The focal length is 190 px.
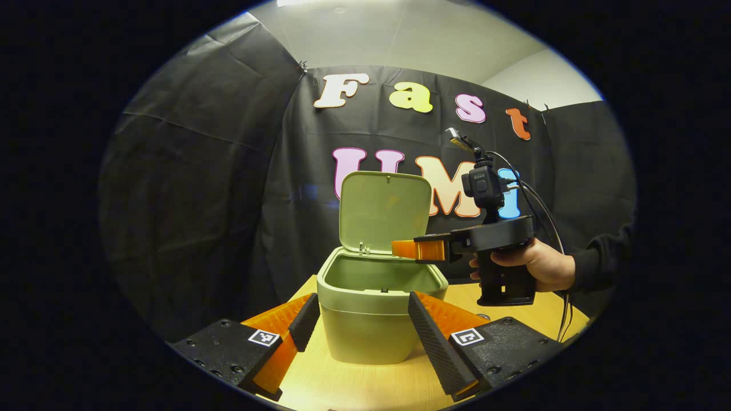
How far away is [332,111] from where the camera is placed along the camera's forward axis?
74.7 cm

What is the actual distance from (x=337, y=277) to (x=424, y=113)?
86.4 cm

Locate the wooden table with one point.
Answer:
[354, 382]

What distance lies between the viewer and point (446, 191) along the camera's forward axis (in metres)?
0.734

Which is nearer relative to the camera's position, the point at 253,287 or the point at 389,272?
the point at 389,272

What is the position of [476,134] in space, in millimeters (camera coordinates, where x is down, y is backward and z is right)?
(-423, -716, 561)

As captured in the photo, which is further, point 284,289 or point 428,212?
point 284,289

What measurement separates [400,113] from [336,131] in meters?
0.320

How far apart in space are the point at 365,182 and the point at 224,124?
55.2 cm

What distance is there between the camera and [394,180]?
1.127 feet

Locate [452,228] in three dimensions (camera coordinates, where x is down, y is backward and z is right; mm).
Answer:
(102, -739, 389)

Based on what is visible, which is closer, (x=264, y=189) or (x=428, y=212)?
(x=428, y=212)

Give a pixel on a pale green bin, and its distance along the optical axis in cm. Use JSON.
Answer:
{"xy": [365, 331], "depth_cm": 21.0}

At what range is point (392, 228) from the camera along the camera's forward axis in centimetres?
37.0

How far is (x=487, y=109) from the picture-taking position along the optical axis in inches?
27.24

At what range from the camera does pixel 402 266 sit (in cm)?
37.9

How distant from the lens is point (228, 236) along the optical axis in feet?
1.712

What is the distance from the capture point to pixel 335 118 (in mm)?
747

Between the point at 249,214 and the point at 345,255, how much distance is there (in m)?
0.524
